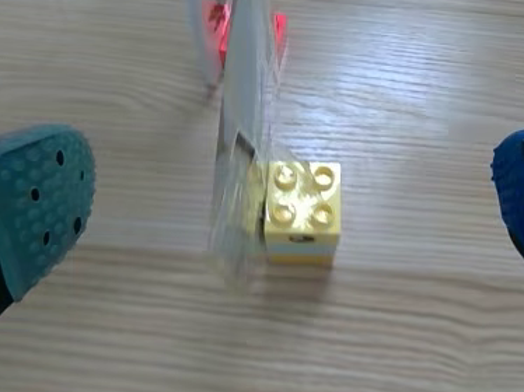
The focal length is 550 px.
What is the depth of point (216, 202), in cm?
24.9
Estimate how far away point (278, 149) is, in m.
0.312
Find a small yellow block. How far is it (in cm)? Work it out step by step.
Position in the image: (303, 223)
Opposite edges: (265, 212), (340, 214)
Size in pixels = √((340 - 265)² + (214 - 212)²) = 75 px
True size ≈ 3.3 cm
Distance from the camera = focal length × true size / size in pixels = 550 × 3.3 / 75 = 24.2 cm
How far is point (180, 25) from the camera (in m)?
0.340
